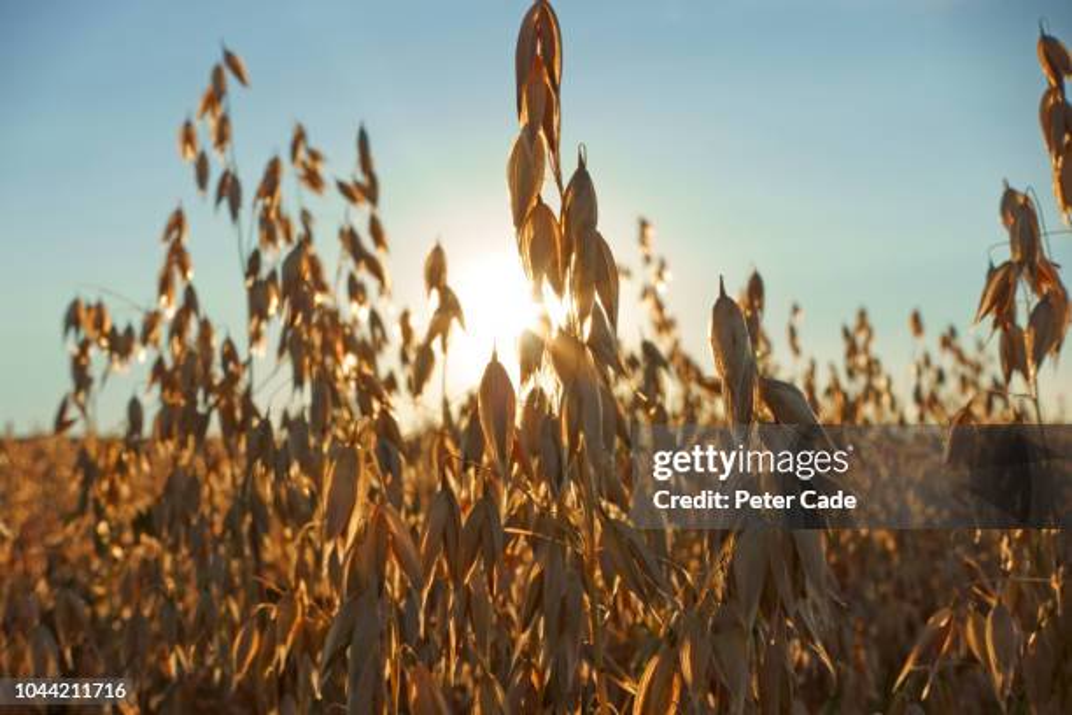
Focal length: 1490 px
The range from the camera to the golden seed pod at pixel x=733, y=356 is 0.230 m.
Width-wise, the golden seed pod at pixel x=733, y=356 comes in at 0.006 m.
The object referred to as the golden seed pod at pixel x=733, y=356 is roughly 0.023 m long.
